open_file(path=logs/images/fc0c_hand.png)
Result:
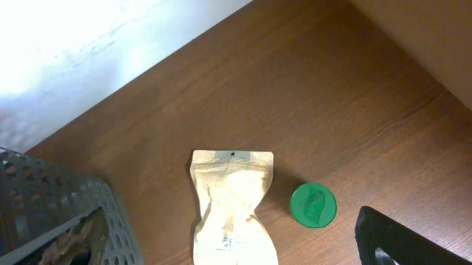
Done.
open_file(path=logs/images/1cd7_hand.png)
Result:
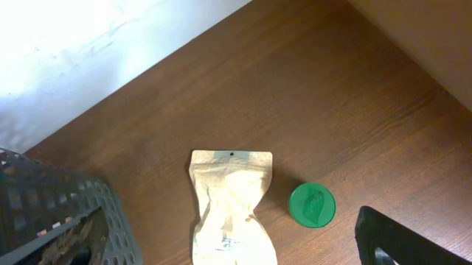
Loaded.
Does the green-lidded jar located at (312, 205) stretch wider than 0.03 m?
yes

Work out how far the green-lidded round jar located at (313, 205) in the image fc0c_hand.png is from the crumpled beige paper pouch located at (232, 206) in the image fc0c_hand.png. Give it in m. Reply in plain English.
Roughly 0.135 m in a straight line.

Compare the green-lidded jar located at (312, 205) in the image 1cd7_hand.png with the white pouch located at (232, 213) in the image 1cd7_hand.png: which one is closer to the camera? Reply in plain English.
The green-lidded jar.

